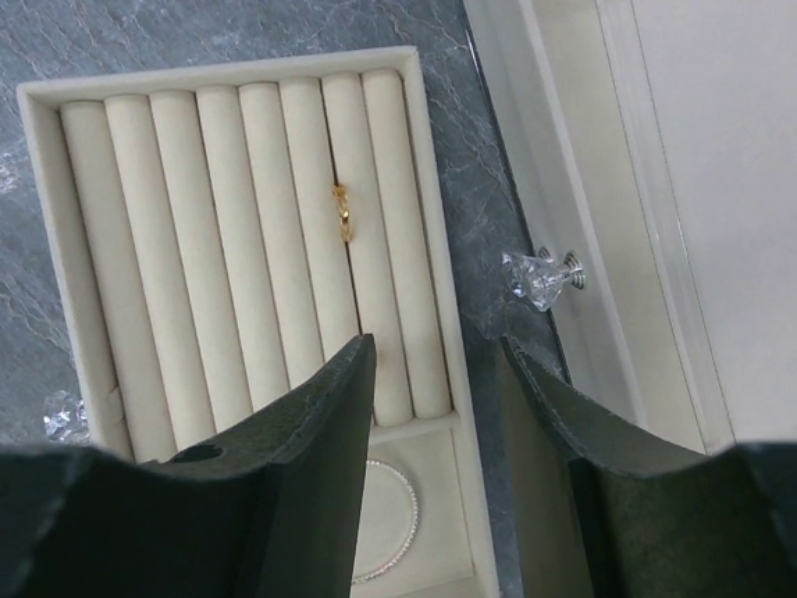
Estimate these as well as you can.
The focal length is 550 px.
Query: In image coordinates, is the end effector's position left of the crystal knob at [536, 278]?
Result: yes
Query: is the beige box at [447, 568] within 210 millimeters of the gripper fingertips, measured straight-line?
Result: yes
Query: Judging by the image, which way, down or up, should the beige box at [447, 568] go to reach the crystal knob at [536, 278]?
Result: up
